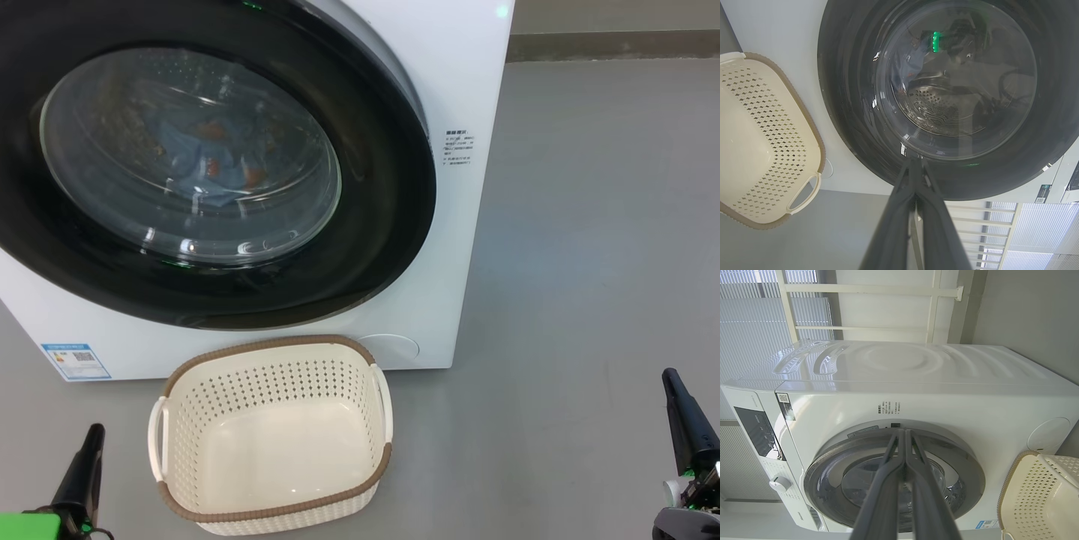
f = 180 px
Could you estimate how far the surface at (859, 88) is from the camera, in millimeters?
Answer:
342 millimetres
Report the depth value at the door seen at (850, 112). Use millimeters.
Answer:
355 millimetres
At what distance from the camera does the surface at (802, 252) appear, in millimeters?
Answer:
569 millimetres
